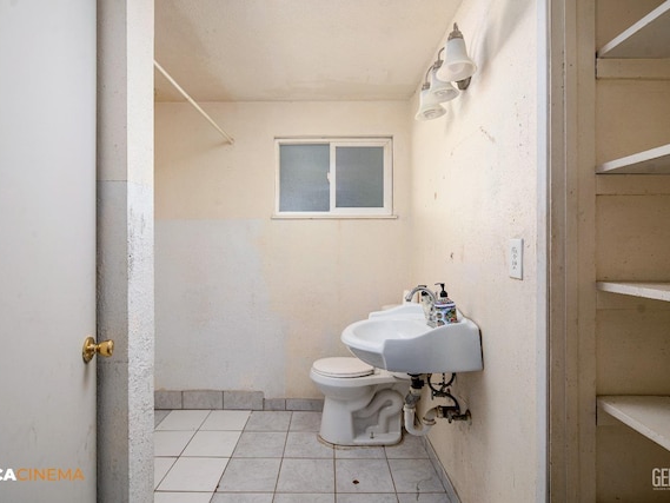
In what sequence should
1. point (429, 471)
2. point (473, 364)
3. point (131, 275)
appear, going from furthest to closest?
1. point (429, 471)
2. point (473, 364)
3. point (131, 275)

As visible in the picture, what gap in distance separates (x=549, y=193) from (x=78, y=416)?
1317 millimetres

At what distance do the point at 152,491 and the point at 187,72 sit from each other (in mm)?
2197

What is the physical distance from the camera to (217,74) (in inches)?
81.6

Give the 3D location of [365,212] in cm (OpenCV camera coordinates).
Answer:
(23, -30, 253)

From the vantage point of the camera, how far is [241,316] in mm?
2453

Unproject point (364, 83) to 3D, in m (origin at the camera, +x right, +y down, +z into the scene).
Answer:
(0.19, -1.13, 2.21)

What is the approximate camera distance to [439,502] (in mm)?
1592

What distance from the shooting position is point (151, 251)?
1.06 meters

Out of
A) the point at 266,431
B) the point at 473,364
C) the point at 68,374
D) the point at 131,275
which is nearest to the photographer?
the point at 68,374

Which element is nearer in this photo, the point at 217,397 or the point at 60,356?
the point at 60,356

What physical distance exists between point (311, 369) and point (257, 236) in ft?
3.45

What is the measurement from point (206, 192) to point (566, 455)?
2.43m

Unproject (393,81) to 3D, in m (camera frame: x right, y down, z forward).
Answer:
(0.39, -1.13, 2.21)

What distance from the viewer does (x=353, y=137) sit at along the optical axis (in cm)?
250

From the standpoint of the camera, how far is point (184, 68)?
6.56 feet

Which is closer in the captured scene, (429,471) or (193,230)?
(429,471)

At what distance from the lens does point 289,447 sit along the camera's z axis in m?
1.99

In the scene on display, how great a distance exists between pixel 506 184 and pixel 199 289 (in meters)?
2.15

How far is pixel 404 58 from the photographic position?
1.93m

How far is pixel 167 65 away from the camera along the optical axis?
6.44 ft

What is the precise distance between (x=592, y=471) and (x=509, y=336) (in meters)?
0.38

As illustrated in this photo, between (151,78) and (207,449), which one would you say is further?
(207,449)
